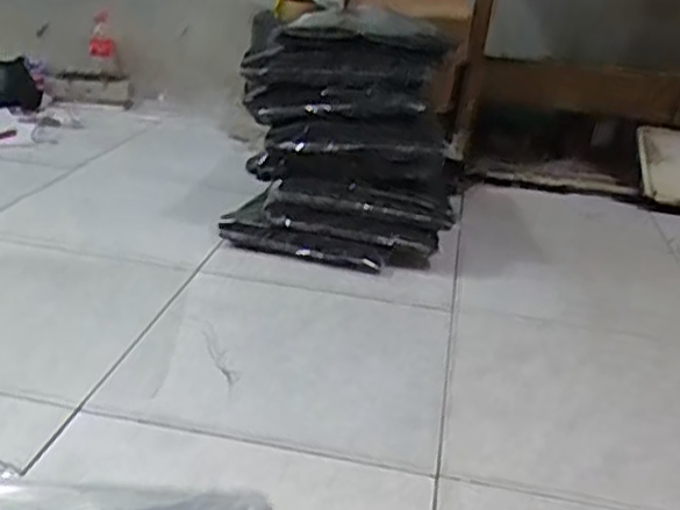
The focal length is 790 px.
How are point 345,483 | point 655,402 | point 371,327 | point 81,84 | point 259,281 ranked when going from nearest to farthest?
point 345,483 < point 655,402 < point 371,327 < point 259,281 < point 81,84

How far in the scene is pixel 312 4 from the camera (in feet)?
7.217

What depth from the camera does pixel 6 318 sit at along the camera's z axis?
107.0 cm

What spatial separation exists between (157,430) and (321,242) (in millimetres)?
523

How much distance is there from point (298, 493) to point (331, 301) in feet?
1.533

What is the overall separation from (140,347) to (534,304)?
61.2 cm

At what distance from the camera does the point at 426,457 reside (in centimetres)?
84.3

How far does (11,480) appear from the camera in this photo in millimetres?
750

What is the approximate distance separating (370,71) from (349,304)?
39.3 cm

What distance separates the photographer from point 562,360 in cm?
111.8

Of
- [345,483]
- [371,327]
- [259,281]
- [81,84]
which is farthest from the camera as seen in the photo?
[81,84]

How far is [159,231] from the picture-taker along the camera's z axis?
1428 millimetres

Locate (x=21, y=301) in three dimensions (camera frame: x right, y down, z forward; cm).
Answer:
(-45.6, 6.6, 112.3)

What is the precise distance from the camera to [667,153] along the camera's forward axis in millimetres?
1842

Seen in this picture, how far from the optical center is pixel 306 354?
102.1 centimetres

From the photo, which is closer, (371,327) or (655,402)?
(655,402)

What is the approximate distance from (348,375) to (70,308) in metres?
0.434

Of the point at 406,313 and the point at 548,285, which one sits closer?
the point at 406,313

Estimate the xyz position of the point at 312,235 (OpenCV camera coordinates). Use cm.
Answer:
(-4.6, -3.3, 131.0)

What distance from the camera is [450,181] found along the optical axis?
1.747 meters

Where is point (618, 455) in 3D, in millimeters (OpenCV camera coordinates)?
(309, 223, 881)

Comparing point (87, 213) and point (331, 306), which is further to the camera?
point (87, 213)

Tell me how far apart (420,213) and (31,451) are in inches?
28.28
